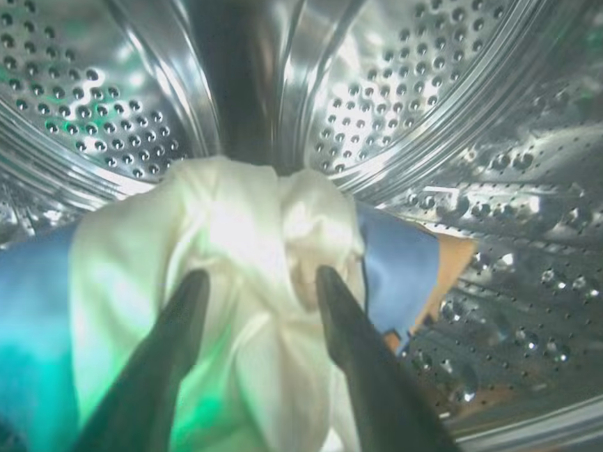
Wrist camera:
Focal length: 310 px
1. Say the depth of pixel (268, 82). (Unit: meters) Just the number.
0.251
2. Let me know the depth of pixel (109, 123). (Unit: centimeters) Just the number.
26.8
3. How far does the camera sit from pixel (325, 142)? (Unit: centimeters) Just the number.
31.2
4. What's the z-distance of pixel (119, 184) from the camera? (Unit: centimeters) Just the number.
30.1
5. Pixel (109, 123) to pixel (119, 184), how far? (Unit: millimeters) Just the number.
62
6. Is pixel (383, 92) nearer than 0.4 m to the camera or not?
Yes
